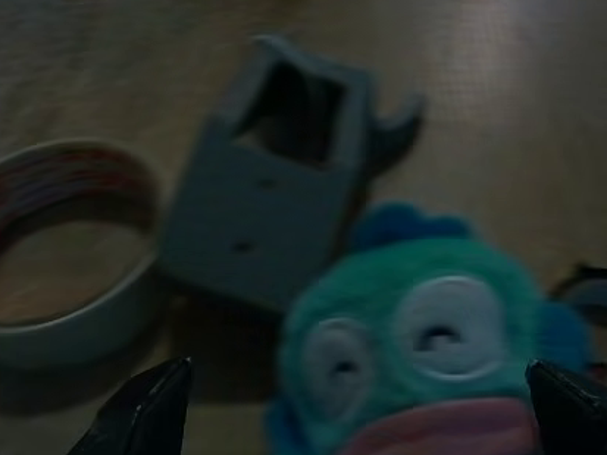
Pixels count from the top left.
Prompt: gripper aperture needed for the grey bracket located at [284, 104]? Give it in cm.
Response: 5.1 centimetres

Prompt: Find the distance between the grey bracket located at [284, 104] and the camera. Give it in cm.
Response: 20.2 centimetres

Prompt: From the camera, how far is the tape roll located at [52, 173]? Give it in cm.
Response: 21.8 centimetres

